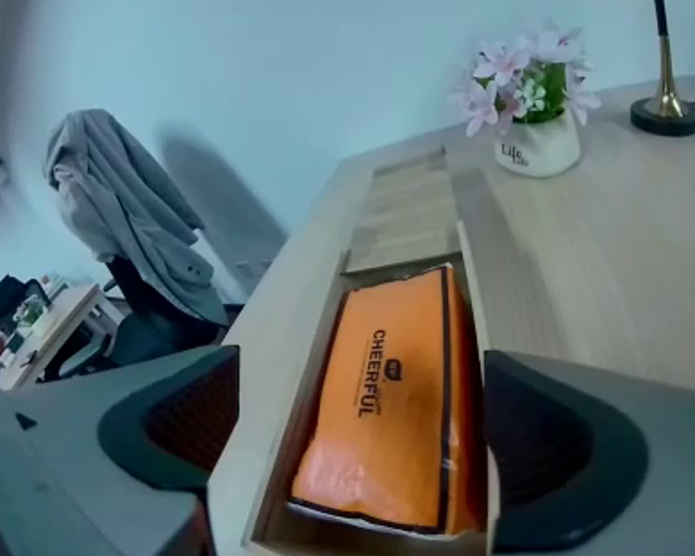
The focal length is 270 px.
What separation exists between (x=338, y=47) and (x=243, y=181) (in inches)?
22.35

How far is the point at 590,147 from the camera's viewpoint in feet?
0.945

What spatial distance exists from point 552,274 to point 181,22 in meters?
1.063

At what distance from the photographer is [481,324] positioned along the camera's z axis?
5.57 inches

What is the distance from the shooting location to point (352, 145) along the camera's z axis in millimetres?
681

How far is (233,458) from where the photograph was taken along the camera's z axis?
0.235m

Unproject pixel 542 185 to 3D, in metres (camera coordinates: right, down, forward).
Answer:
(0.263, -0.115, 0.295)

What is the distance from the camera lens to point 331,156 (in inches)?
28.57

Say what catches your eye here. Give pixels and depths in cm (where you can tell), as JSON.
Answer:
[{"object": "orange tissue pack", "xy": [395, 392], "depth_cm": 14.2}, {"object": "long wooden container", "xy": [358, 544]}]

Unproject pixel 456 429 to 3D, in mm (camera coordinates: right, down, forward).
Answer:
(50, 75, 120)

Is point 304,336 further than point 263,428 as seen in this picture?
Yes

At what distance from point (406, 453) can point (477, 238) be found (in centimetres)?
24.9

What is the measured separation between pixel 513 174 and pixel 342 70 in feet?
1.605

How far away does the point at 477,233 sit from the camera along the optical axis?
0.299 meters

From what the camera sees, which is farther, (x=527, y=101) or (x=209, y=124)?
(x=209, y=124)

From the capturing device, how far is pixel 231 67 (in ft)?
1.949

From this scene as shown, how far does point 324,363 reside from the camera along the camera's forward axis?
0.603 ft

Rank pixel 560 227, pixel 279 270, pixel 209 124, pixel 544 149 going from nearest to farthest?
pixel 560 227 < pixel 544 149 < pixel 279 270 < pixel 209 124
